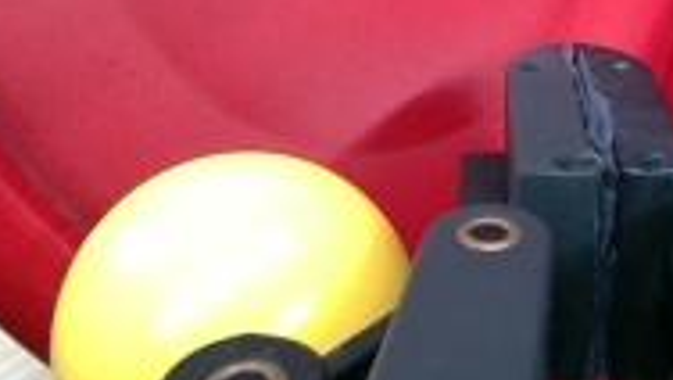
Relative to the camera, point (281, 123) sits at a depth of 4.3 inches.
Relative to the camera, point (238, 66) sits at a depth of 4.2 inches.
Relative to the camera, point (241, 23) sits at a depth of 4.2 inches.
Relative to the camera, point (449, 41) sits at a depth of 4.7 inches.
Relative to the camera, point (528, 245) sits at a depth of 2.7 inches.
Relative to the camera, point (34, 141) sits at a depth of 3.9 inches.
